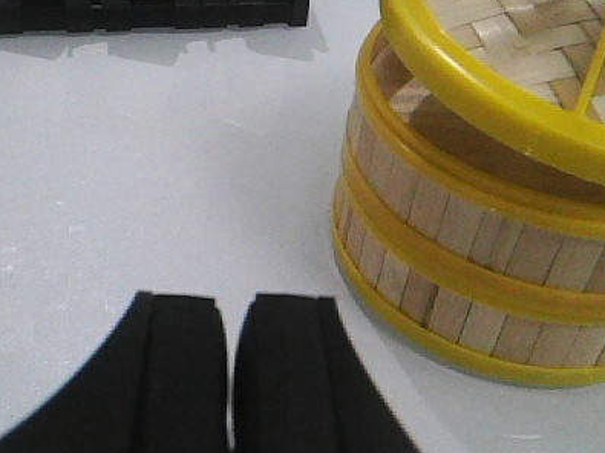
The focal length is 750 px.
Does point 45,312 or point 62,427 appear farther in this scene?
point 45,312

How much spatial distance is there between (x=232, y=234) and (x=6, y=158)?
17.7 cm

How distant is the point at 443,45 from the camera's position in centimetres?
33.1

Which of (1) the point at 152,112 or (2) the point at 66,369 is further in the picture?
(1) the point at 152,112

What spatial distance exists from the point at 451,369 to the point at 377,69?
17.1cm

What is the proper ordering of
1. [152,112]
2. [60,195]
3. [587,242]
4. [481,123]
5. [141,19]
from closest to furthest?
[481,123]
[587,242]
[60,195]
[152,112]
[141,19]

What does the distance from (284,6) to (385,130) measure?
1.075 ft

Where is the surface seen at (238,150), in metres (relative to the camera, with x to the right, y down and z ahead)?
(-0.048, -0.056, 0.552)

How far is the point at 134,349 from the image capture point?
9.7cm

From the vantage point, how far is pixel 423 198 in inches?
14.92

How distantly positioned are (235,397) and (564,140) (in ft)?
0.80

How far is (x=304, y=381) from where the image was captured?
0.10 meters

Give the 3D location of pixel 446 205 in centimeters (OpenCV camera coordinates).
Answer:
(6.9, -1.0, 37.0)

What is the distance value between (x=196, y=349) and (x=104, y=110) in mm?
503

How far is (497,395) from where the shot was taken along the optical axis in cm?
42.5

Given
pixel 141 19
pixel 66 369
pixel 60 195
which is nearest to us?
pixel 66 369

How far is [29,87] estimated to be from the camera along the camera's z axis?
22.97 inches

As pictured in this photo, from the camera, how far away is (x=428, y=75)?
1.093 ft

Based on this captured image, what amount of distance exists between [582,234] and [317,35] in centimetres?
38.5

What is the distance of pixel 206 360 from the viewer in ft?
0.32

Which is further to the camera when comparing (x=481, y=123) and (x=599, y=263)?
(x=599, y=263)

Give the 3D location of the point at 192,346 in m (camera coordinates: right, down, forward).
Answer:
(-0.015, 0.016, 0.100)

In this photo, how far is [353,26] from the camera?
68.9 centimetres
